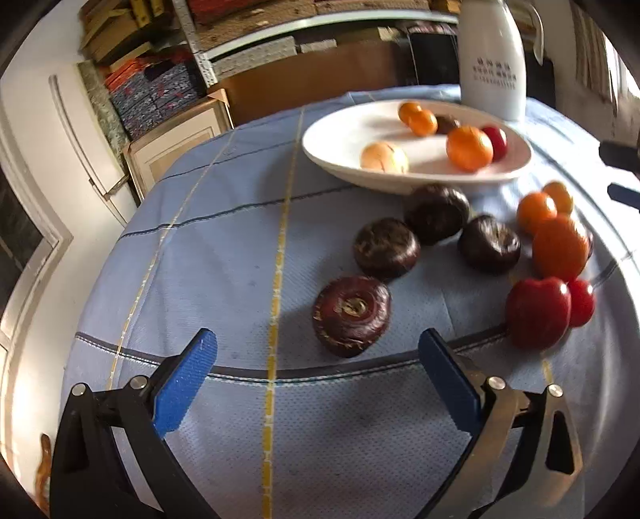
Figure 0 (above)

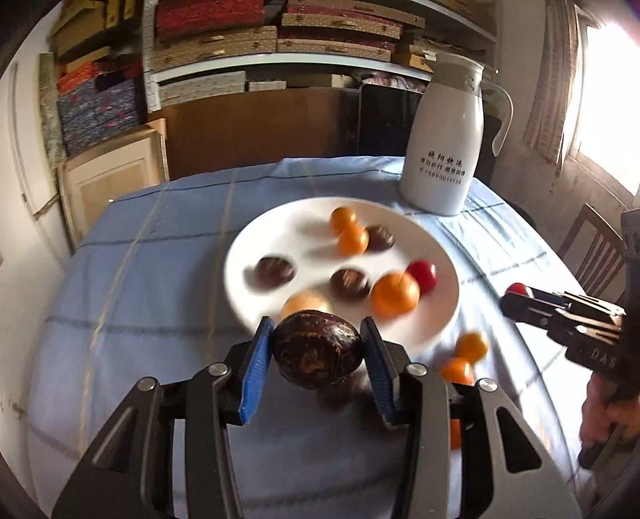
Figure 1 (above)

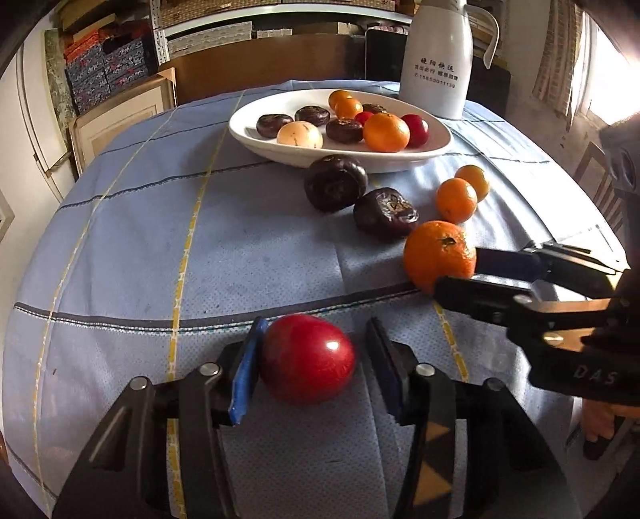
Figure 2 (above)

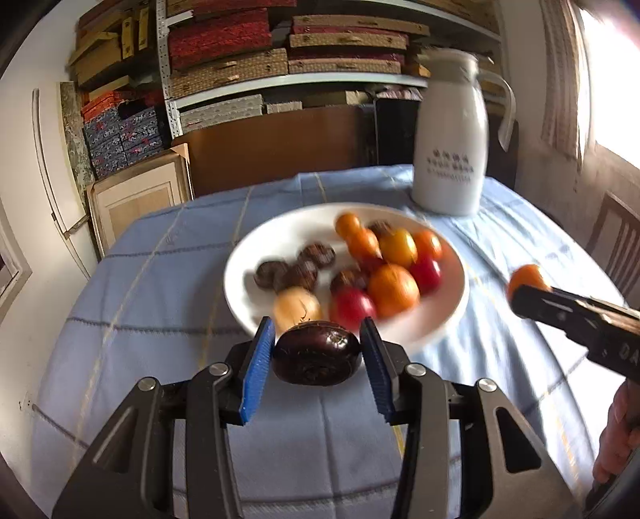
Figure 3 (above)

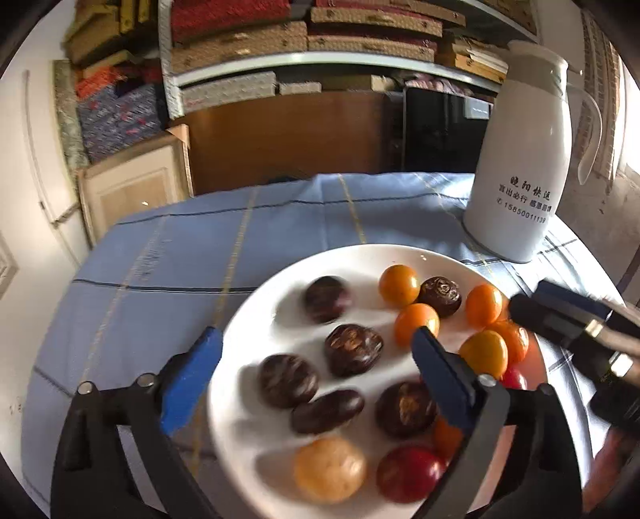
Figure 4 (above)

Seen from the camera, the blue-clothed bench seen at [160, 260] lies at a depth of 28.8cm.
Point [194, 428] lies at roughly 13.9cm from the camera.
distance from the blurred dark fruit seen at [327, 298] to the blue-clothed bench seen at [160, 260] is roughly 24.3cm
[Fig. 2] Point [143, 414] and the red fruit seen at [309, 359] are 5.9cm apart.
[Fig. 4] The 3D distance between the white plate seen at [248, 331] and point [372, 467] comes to 13.2cm.
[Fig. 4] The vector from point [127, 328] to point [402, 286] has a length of 28.2cm.
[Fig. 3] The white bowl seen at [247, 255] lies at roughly 28.3cm from the camera.
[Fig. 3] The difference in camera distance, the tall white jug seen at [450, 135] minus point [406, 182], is -18.9cm.
